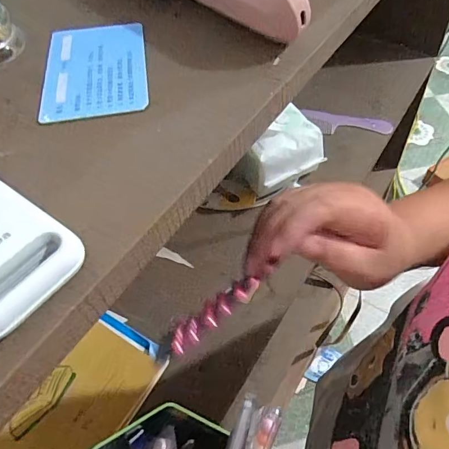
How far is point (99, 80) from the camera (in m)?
0.227
